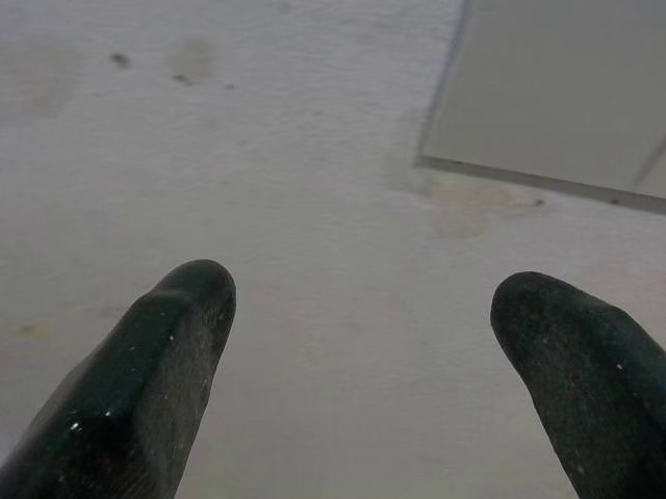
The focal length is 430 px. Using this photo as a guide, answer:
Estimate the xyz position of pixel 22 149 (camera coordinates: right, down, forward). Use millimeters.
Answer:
(-201, -64, 267)

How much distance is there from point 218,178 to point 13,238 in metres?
0.157

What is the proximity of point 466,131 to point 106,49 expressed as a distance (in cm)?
22.0

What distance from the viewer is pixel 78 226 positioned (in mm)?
294

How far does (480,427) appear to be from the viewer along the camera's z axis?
1.344ft

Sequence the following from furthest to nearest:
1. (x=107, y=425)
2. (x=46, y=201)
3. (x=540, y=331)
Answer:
1. (x=46, y=201)
2. (x=540, y=331)
3. (x=107, y=425)

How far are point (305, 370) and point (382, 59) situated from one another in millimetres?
253

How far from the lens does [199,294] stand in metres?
0.083

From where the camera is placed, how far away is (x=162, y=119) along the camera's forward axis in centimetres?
26.1

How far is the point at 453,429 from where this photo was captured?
0.410 m

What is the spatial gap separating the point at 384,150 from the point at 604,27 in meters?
0.139

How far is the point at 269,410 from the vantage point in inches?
15.32

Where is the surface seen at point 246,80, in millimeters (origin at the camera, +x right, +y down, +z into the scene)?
(-55, -101, 251)

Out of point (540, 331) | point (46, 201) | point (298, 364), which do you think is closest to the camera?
point (540, 331)

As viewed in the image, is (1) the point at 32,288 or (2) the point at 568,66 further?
(1) the point at 32,288

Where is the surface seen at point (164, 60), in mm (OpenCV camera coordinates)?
(-101, -110, 244)

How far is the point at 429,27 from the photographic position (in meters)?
0.238

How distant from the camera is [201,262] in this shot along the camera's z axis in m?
0.100

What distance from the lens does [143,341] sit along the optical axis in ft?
0.216

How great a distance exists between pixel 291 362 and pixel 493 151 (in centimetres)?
23.0

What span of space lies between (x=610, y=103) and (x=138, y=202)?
0.309 m

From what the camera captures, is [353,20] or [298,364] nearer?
[353,20]

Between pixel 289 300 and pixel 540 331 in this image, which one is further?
pixel 289 300
